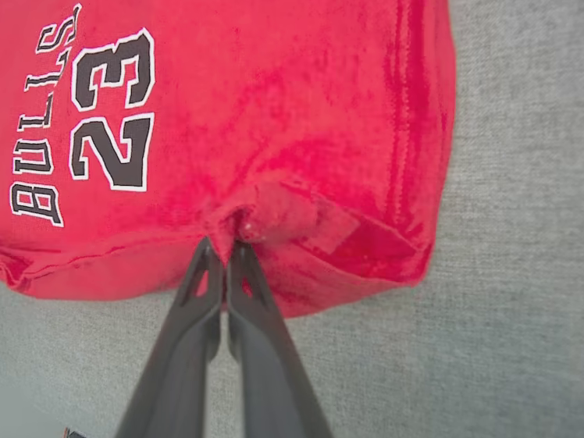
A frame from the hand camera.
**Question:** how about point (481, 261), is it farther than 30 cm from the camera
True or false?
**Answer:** False.

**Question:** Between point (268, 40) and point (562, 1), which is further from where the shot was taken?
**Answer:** point (268, 40)

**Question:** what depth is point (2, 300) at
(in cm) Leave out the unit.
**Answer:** 27.7

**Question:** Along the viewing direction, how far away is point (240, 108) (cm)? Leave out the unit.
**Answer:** 17.6

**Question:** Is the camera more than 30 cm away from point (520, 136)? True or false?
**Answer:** False.

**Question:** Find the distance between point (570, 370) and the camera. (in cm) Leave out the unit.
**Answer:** 13.3

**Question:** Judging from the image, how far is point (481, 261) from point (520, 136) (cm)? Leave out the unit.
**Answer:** 4.3

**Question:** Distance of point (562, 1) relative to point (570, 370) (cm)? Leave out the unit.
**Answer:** 11.6

